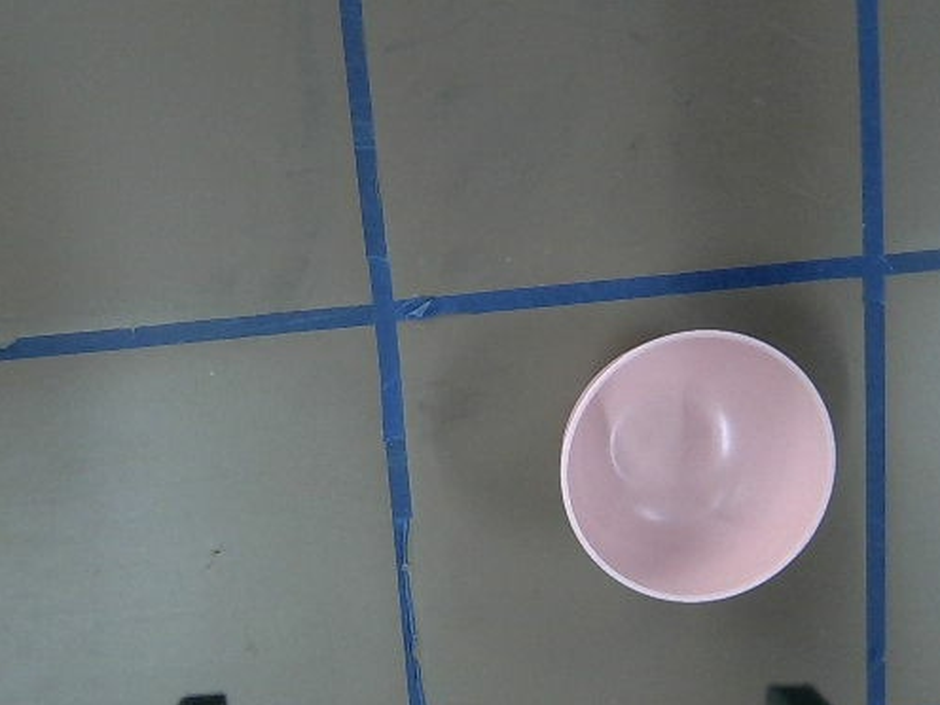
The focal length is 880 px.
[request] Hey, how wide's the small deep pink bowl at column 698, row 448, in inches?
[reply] Around 4.9 inches
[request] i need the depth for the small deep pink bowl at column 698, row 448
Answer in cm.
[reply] Around 43.1 centimetres
